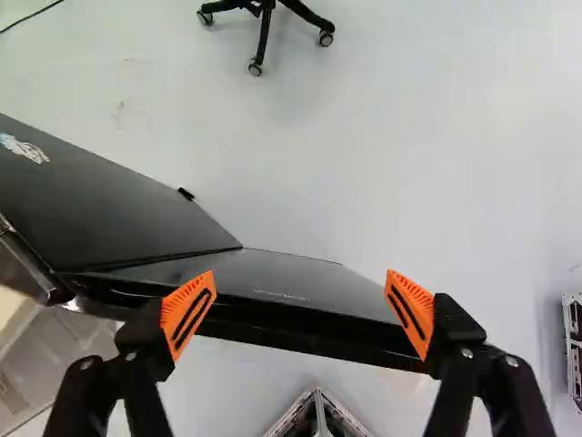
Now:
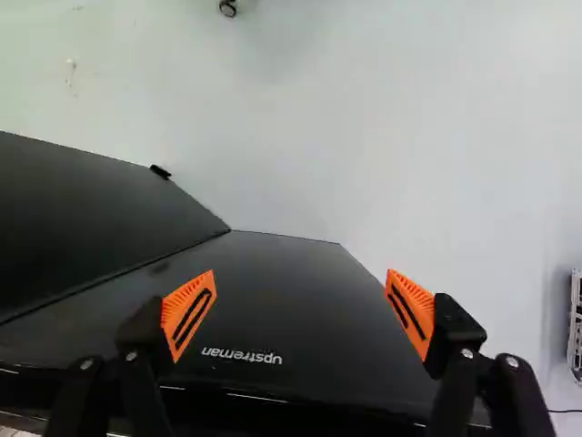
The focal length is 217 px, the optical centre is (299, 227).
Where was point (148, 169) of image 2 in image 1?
[176, 190]
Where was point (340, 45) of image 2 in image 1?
[344, 100]
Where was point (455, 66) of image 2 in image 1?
[438, 118]
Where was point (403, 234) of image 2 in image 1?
[400, 258]
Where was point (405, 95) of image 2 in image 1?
[397, 139]
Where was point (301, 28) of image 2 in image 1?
[312, 86]
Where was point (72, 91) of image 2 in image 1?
[117, 124]
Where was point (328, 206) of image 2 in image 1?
[332, 229]
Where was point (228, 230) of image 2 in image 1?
[240, 247]
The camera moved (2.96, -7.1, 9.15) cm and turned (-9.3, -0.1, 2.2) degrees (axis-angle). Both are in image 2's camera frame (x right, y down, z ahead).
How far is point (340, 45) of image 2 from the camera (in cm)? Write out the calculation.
In image 1: (344, 100)
Lens distortion: small
Corrected for the turn = (344, 100) rotated by (9.3, 0.1, -2.2) degrees = (344, 45)
Parallax in x = 344 - 340 = 4 px, too small to triangulate
Depth by eye: about 85.9 cm
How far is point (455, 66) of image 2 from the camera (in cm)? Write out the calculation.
In image 1: (438, 118)
Lens distortion: small
Corrected for the turn = (438, 118) rotated by (9.3, 0.1, -2.2) degrees = (448, 63)
Parallax in x = 448 - 455 = -7 px, too small to triangulate
Depth by eye: about 87.1 cm
